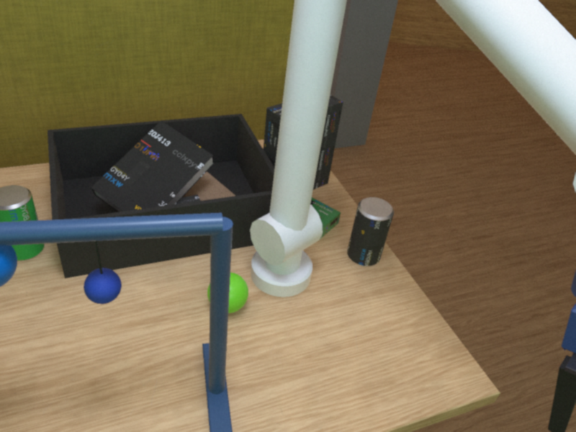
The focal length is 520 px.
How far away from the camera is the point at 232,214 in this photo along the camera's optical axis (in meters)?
0.935

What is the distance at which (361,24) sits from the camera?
2196 mm

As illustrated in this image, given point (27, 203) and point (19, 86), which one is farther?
point (19, 86)

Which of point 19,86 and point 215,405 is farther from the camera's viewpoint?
point 19,86

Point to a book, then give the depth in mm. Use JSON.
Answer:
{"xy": [154, 171], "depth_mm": 994}

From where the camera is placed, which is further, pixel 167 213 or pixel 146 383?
pixel 167 213

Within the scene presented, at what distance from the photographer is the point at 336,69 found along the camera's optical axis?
2319 millimetres

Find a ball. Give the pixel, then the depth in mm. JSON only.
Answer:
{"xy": [102, 286], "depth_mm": 559}

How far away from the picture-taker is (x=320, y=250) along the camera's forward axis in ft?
3.328

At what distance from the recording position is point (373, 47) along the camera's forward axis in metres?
2.290

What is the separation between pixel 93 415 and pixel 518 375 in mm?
1366

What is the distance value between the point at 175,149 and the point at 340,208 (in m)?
0.369

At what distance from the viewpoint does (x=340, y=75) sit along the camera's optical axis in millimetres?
2321

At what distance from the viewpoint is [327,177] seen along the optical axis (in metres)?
1.179

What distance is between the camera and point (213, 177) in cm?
112.5

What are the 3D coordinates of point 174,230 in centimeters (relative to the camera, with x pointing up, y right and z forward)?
(-1.5, -11.6, 53.3)

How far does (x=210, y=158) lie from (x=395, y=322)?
18.35 inches

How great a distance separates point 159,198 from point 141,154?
0.342ft

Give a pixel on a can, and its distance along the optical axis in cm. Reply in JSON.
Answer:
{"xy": [369, 231], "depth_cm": 93.3}

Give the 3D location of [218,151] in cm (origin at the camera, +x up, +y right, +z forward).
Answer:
(14.8, -15.9, 119.0)
